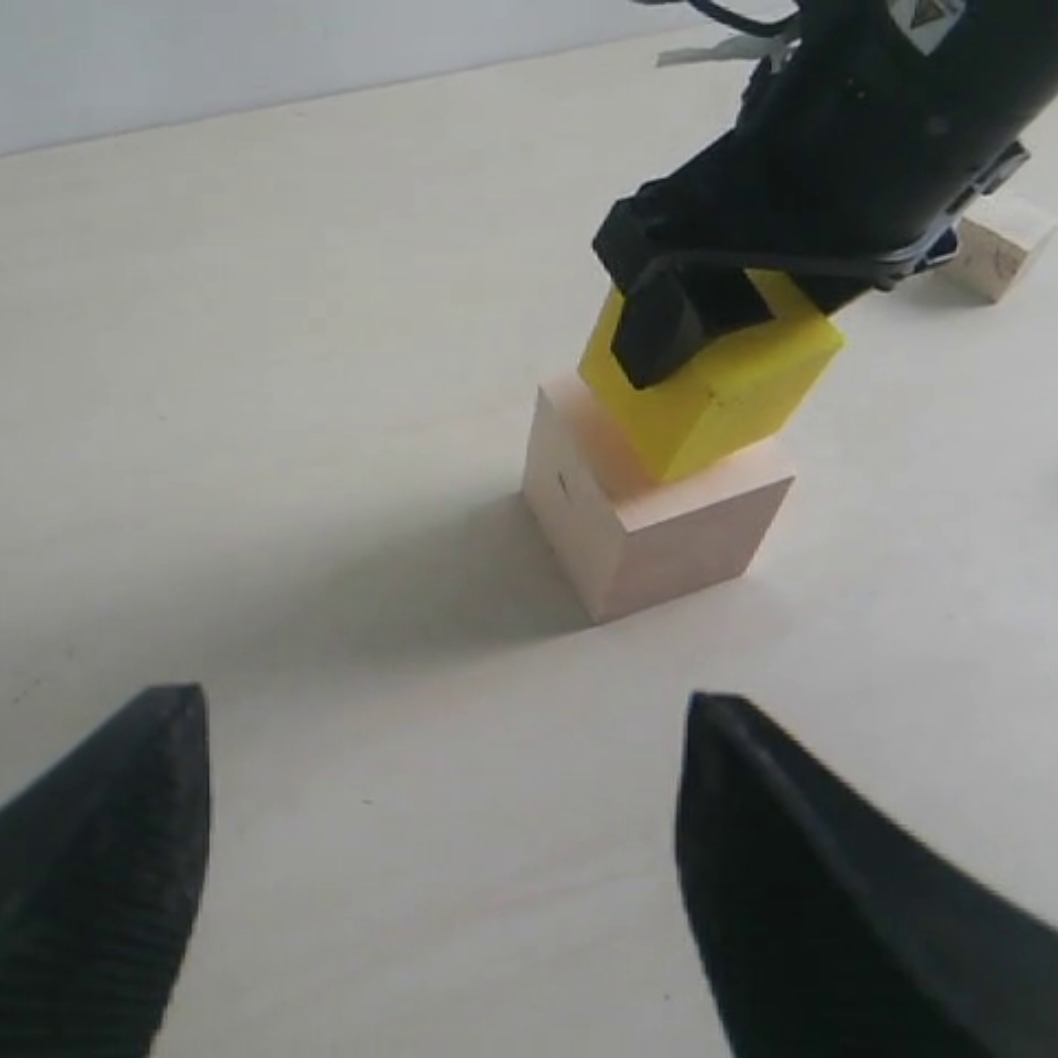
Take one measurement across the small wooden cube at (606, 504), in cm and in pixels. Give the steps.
Actual span ≈ 10.7 cm
Endpoints: (525, 478), (755, 553)
Apparent span = √((755 - 525)² + (553 - 478)²) = 242 px
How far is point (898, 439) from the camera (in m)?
0.549
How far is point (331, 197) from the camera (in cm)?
64.0
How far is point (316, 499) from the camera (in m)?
0.512
